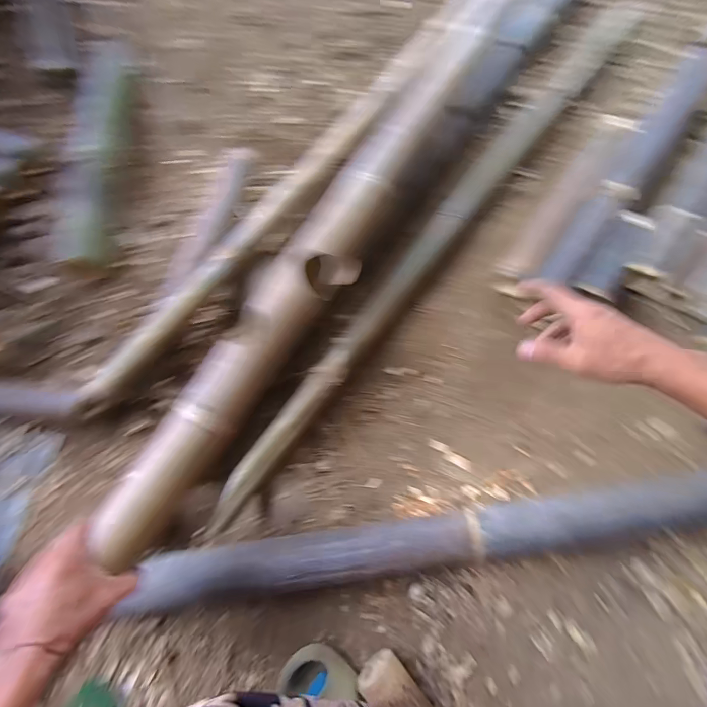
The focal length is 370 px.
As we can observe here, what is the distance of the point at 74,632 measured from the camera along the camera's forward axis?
0.353 m

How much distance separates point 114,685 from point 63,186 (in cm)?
92.9

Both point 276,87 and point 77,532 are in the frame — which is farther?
point 276,87

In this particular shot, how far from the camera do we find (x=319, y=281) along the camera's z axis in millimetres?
575

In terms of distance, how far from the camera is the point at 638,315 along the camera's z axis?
70.6 centimetres

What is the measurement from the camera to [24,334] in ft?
2.203

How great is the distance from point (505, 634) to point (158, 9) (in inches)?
56.29

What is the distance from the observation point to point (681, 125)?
79.6 cm

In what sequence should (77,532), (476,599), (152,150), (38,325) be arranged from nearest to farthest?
(77,532)
(476,599)
(38,325)
(152,150)

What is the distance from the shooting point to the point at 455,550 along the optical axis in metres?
0.531

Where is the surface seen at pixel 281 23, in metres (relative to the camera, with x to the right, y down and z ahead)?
(-0.180, -0.828, 0.932)

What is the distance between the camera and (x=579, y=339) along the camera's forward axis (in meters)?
0.363

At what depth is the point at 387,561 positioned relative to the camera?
1.723 feet

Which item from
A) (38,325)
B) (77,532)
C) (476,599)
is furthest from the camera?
(38,325)

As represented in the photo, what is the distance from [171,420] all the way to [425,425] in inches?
16.04

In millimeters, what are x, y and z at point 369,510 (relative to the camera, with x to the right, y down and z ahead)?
(27, 259, 616)

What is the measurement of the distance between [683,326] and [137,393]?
3.238 feet

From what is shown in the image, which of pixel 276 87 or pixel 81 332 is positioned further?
pixel 276 87

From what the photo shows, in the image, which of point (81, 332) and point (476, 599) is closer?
point (476, 599)

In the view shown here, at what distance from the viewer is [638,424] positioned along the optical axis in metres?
0.641

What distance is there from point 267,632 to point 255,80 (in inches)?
43.56

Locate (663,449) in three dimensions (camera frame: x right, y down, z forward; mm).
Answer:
(514, 160, 620)

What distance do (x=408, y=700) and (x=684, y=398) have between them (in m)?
0.500
